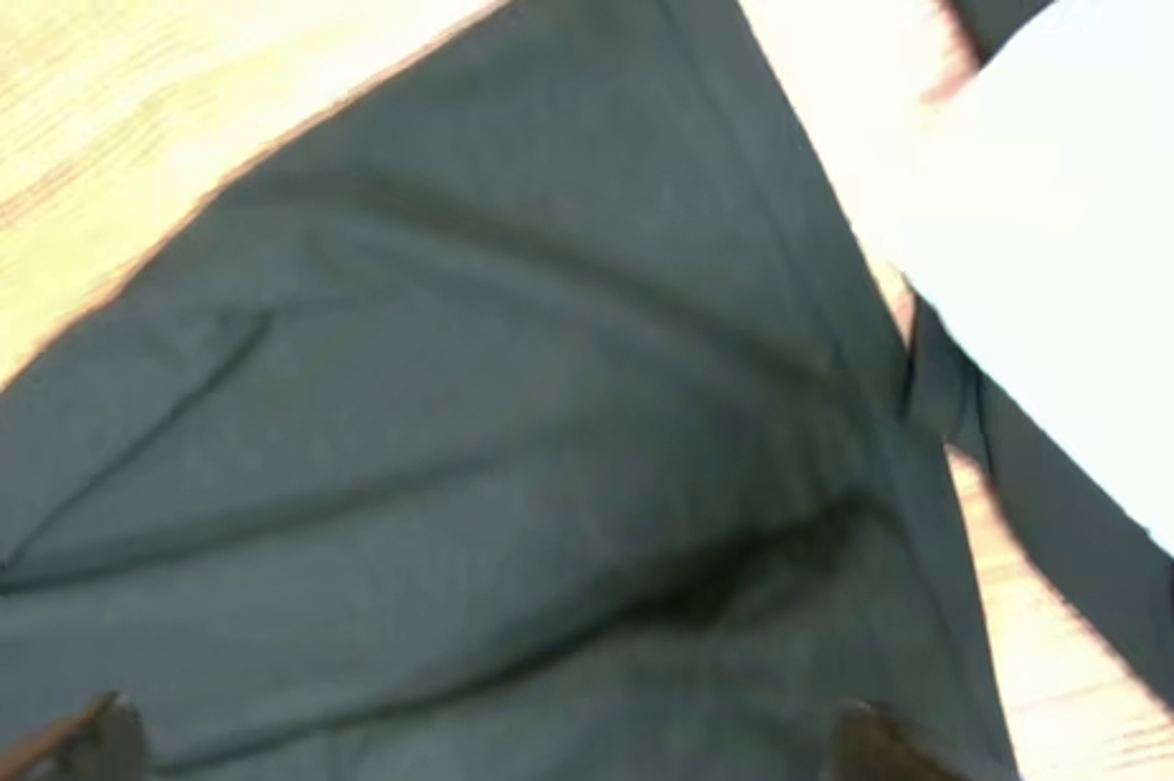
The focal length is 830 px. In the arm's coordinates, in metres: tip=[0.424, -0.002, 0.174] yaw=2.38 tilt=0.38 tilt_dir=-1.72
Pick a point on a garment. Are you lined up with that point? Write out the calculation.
Garment: pixel (460, 493)
Where the gripper would land: (612, 483)
Error right in the picture ≈ -0.051 m
Error up in the picture ≈ -0.006 m
Picture right, in the arm's axes = (cos(yaw), sin(yaw)) = (cos(2.38), sin(2.38)) = (-0.724, 0.690)
Picture up, in the arm's axes = (-sin(yaw), cos(yaw)) = (-0.690, -0.724)
Move = error right × picture right + error up × picture up = -0.051 × (-0.724, 0.690) + (-0.006) × (-0.690, -0.724) = (0.041, -0.031) m
Target = tip + move = (0.424, -0.002) + (0.041, -0.031) = (0.465, -0.033) m
Distance to move = √(0.041² + (-0.031)²) = 0.051 m
Lined up (within 0.02 m)? 0.051 ≥ 0.02, so no
